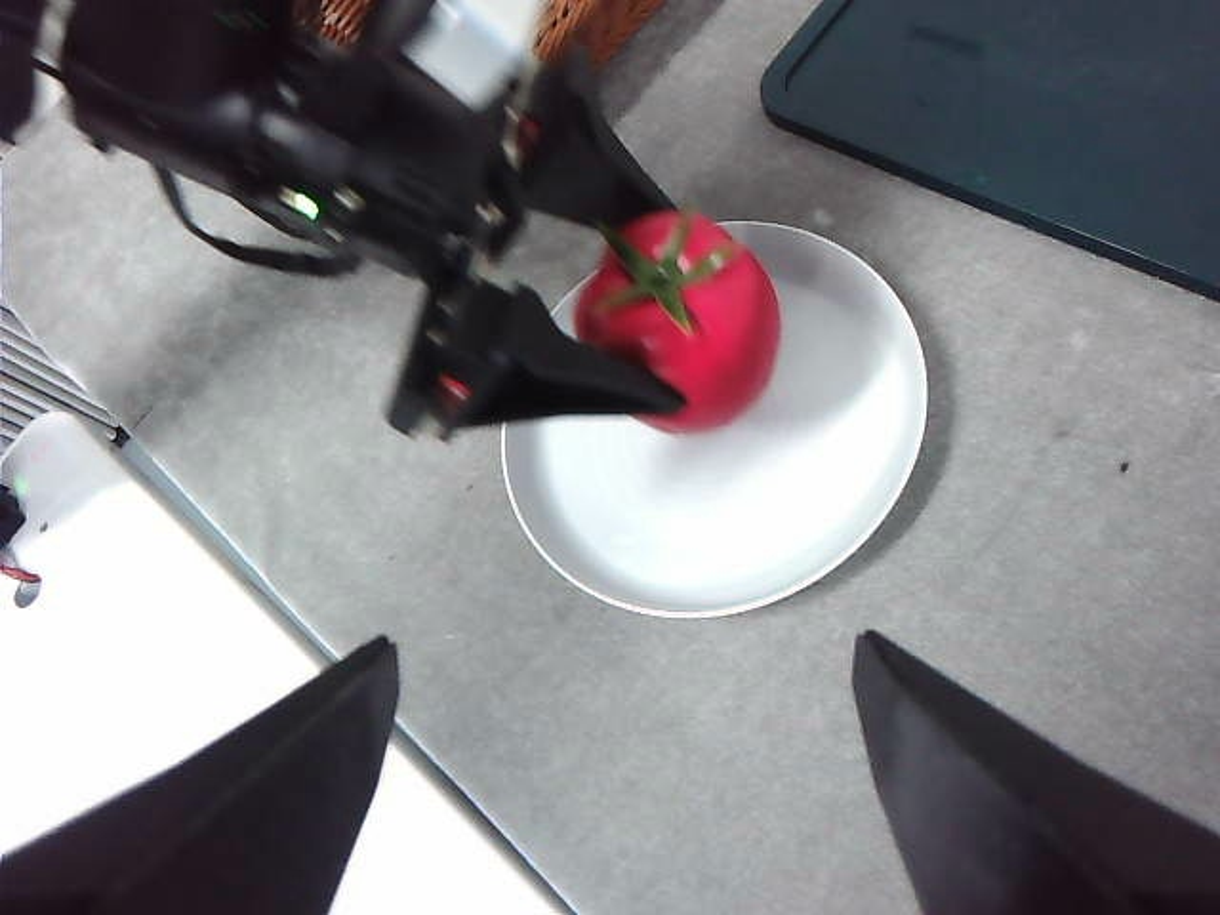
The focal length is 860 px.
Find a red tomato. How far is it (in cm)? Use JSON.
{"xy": [679, 300], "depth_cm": 29.5}
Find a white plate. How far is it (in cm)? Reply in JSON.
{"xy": [717, 523], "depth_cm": 36.1}
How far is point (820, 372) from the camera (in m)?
0.371
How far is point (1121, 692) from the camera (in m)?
0.293
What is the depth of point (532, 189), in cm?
30.6
